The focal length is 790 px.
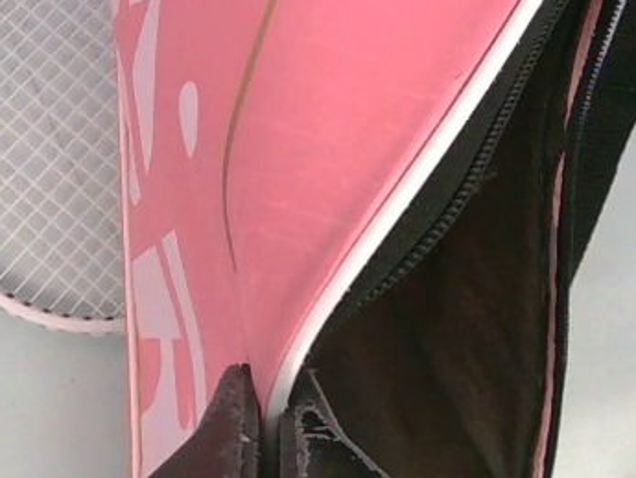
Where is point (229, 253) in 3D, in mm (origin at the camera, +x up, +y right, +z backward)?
(-3, -16, -143)

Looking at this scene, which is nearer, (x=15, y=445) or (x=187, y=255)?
(x=187, y=255)

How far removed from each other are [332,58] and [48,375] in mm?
278

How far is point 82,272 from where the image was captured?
36.7cm

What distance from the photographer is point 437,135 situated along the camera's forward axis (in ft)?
0.402

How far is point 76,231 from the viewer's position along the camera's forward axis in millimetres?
370

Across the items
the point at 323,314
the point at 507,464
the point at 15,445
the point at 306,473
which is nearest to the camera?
the point at 306,473

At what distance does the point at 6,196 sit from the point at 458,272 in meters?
0.217

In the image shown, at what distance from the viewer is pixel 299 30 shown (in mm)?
137

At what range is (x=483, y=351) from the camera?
0.284 meters

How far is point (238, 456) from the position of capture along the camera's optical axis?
0.321ft

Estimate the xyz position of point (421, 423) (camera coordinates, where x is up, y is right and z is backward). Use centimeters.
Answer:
(-7.1, 3.9, -30.1)

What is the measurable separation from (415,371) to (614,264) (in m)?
0.141

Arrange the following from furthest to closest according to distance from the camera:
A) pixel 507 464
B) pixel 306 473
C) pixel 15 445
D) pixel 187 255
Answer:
pixel 15 445
pixel 507 464
pixel 187 255
pixel 306 473

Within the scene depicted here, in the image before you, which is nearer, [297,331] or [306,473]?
[306,473]

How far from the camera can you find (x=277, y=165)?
134 millimetres

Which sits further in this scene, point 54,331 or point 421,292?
point 54,331

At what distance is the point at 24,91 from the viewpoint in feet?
1.237

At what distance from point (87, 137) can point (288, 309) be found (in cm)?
28.0

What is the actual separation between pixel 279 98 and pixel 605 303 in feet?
0.952

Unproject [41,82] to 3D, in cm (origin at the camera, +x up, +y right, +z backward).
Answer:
(7.5, -13.3, -37.9)

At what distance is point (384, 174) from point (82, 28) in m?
0.303

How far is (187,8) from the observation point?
165mm
